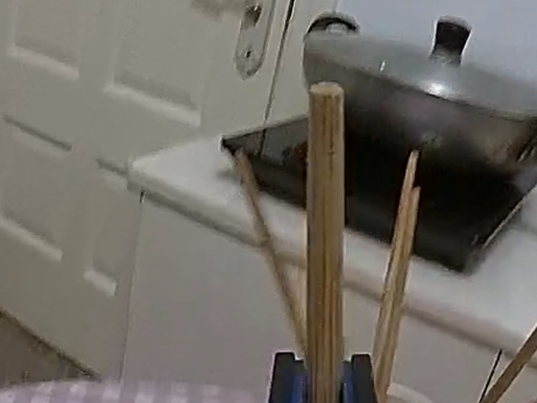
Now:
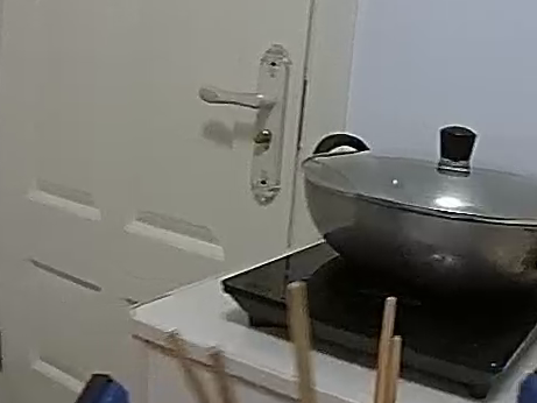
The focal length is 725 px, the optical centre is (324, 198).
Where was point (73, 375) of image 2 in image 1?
[35, 233]
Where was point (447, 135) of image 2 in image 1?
[444, 28]
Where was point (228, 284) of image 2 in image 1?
[228, 144]
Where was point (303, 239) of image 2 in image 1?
[283, 112]
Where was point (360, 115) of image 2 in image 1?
[351, 0]
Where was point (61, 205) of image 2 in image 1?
[39, 63]
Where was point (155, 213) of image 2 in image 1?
[135, 77]
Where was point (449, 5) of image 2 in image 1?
out of view
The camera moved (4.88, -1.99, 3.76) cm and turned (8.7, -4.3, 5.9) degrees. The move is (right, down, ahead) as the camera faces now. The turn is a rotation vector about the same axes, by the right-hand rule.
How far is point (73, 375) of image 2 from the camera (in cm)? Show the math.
Same point in image 1: (35, 233)
Lens distortion: too large to triangulate
Depth by eye ≈ 151.9 cm
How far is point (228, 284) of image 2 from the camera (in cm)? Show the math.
Same point in image 1: (228, 144)
Lens distortion: small
Corrected for the turn = (228, 144) rotated by (-8.7, 4.3, -5.9) degrees = (284, 261)
Shift in x = 284 - 228 = 56 px
Pixels from centre = 284 - 324 = -40 px
Depth = (focal length × move right - pixels from centre × move ahead) / shift = (725 × 4.88 - (-40) × 3.76) / 56 = (3538 - (-150.4)) / 56 = 3688.4 / 56 = 65.9 cm
